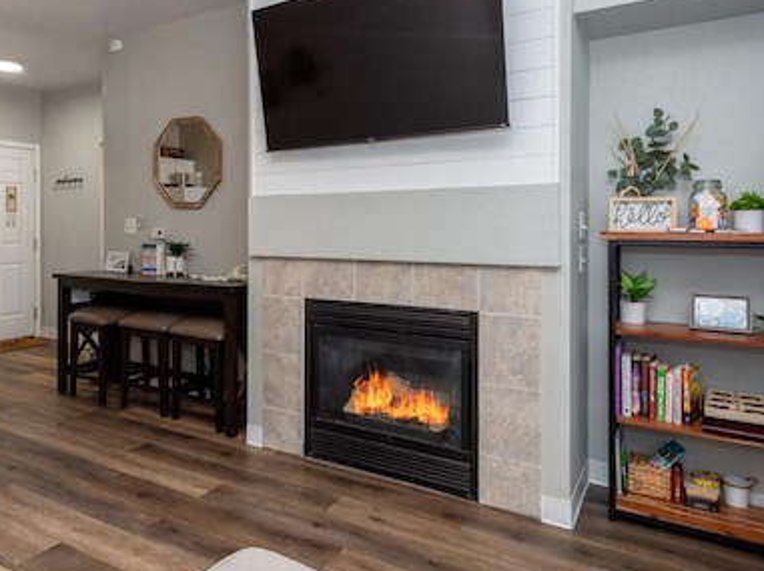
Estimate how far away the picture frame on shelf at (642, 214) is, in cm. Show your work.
Edges: (607, 215), (677, 215)
True size ≈ 28.2 cm
Size in the image = 677 − 607 = 70 px
Focal length ≈ 610 px
Distance = focal length × true size / size in the image = 610 × 28.2 / 70 = 245.7 cm
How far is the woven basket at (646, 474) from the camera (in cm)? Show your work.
Edges: (644, 454), (644, 496)
True size ≈ 17.2 cm
Size in the image = 496 − 454 = 42 px
Distance = focal length × true size / size in the image = 610 × 17.2 / 42 = 249.8 cm
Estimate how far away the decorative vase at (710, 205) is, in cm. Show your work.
Edges: (708, 179), (708, 232)
True size ≈ 20.7 cm
Size in the image = 232 − 179 = 53 px
Distance = focal length × true size / size in the image = 610 × 20.7 / 53 = 238.2 cm
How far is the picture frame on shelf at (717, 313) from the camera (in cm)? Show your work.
Edges: (691, 312), (750, 315)
True size ≈ 24.3 cm
Size in the image = √((750 − 691)² + (315 − 312)²) = 59 px
Distance = focal length × true size / size in the image = 610 × 24.3 / 59 = 251.2 cm
